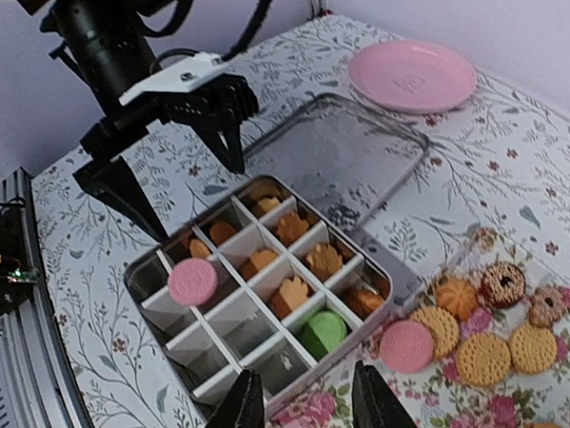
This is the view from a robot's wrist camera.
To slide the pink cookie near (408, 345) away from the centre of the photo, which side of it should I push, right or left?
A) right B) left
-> B
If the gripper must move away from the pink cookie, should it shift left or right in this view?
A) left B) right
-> A
